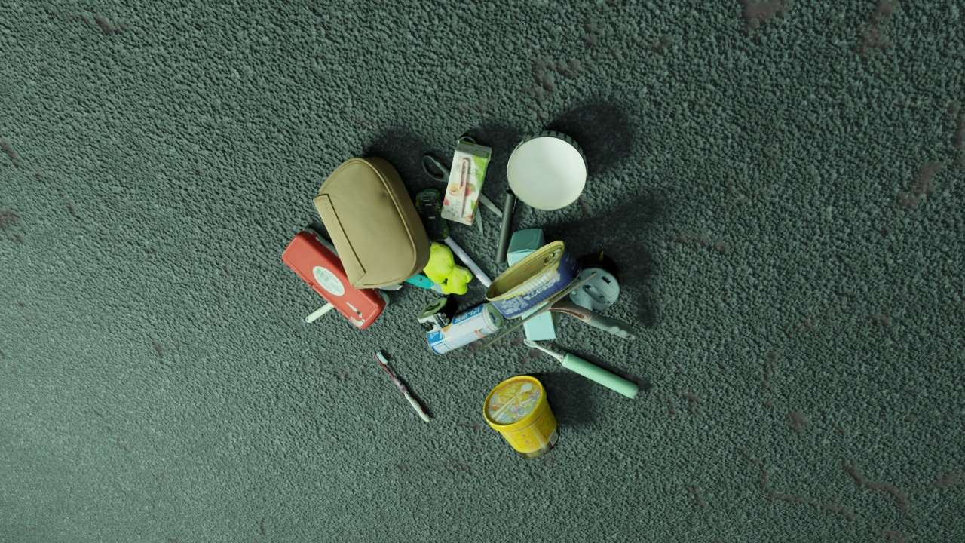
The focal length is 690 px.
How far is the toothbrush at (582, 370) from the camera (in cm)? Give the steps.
Edge pixels: (524, 340), (637, 393)
True size across the line of sight ≈ 22.2 cm
Size in the image = √((637 - 524)² + (393 - 340)²) = 125 px
Depth = focal length · true size / size in the image = 690 · 22.2 / 125 = 122.5 cm
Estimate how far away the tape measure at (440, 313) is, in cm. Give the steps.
Edge pixels: (420, 324), (456, 300)
True size across the line of sight ≈ 7.5 cm
Size in the image = √((456 - 420)² + (324 - 300)²) = 43 px
Depth = focal length · true size / size in the image = 690 · 7.5 / 43 = 120.3 cm
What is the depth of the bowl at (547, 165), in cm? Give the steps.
Edge pixels: (506, 170), (587, 170)
True size across the line of sight ≈ 11.9 cm
Size in the image = 587 - 506 = 81 px
Depth = focal length · true size / size in the image = 690 · 11.9 / 81 = 101.4 cm
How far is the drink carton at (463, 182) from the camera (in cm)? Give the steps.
Edge pixels: (475, 143), (453, 221)
True size across the line of sight ≈ 12.5 cm
Size in the image = √((475 - 453)² + (221 - 143)²) = 81 px
Depth = focal length · true size / size in the image = 690 · 12.5 / 81 = 106.5 cm
